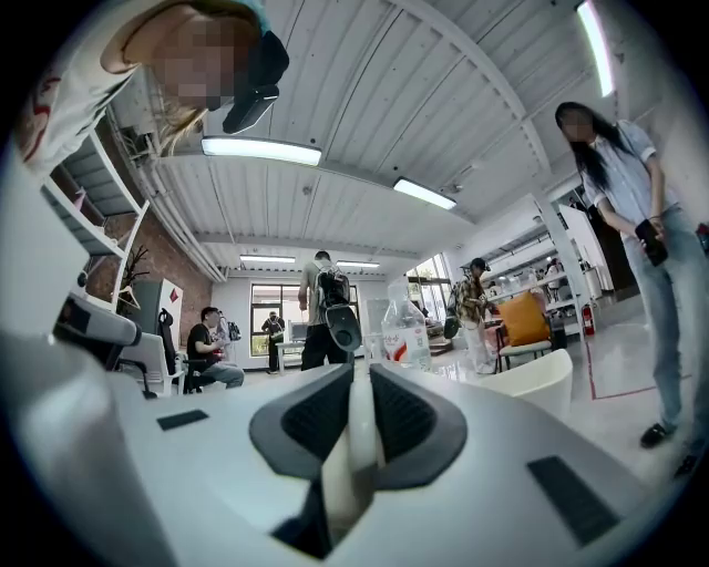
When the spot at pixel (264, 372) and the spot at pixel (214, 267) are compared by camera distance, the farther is the spot at pixel (264, 372).
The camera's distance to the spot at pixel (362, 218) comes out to 3.13 m.
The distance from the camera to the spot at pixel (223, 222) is 2.50 m.
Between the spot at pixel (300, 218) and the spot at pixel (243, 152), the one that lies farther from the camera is the spot at pixel (300, 218).
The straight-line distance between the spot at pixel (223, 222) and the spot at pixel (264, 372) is 3.75 m.
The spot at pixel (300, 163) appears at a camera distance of 1.60 m.
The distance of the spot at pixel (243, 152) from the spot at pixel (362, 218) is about 2.28 m.
